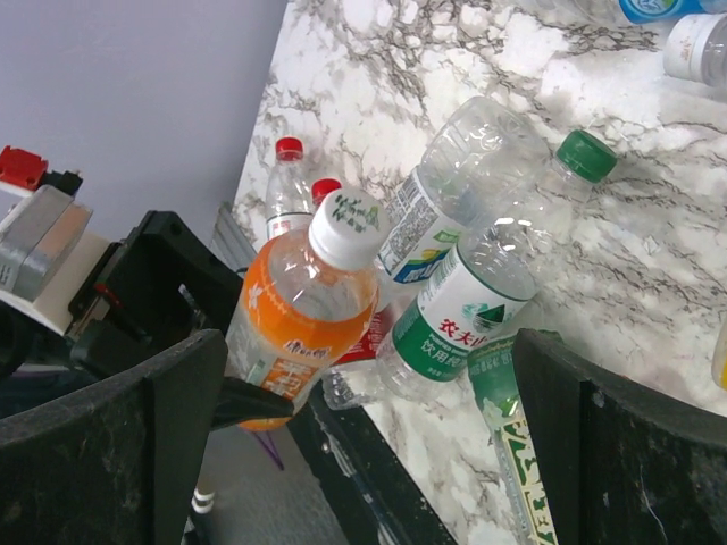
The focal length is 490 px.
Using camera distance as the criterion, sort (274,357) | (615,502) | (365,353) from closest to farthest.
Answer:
(615,502)
(274,357)
(365,353)

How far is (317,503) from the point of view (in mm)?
555

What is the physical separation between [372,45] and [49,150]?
1.567 feet

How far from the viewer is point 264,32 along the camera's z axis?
2.415ft

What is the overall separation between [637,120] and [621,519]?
0.277 metres

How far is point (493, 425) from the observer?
0.290m

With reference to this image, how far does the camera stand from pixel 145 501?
4.02 inches

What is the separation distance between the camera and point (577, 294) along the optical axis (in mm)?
315

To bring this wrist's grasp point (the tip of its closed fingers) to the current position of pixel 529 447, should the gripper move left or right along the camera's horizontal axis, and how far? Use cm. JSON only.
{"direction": "right", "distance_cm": 9.3}

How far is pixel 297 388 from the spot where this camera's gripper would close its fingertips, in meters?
0.143

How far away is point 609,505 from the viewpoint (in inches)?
3.31

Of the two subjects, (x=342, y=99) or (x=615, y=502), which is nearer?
(x=615, y=502)

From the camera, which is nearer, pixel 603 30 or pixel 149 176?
pixel 603 30

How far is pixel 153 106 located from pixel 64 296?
21.66 inches

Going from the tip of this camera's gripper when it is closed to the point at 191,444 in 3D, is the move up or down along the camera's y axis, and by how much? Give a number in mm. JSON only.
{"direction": "down", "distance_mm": 24}

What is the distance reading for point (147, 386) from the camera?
10.3 cm

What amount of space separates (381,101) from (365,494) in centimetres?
39.5

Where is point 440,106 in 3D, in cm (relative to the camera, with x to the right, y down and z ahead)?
(6.8, -14.6, 43.1)

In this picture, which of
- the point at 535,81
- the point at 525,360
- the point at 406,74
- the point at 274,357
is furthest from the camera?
the point at 406,74

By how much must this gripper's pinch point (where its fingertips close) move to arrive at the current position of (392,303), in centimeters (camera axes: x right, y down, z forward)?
(2.6, 1.0, 30.8)

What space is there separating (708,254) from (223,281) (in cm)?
28.1

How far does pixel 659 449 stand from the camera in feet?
0.225

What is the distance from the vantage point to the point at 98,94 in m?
0.684

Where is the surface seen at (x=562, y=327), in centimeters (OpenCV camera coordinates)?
(13.4, 3.7, 32.4)

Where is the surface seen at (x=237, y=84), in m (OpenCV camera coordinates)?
(-0.190, -0.286, 0.758)

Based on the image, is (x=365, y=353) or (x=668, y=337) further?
(x=365, y=353)

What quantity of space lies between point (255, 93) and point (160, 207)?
0.772ft
